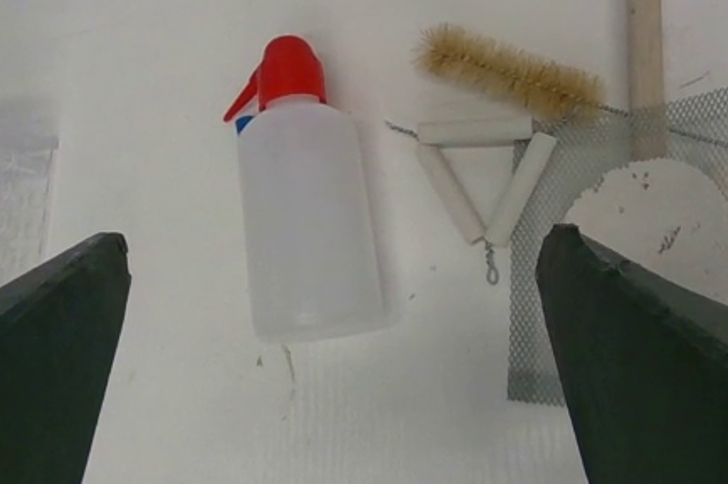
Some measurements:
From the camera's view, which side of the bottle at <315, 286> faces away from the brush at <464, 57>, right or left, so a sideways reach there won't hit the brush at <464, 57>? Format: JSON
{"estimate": "left"}
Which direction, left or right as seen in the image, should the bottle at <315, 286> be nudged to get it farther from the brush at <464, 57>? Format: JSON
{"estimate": "left"}
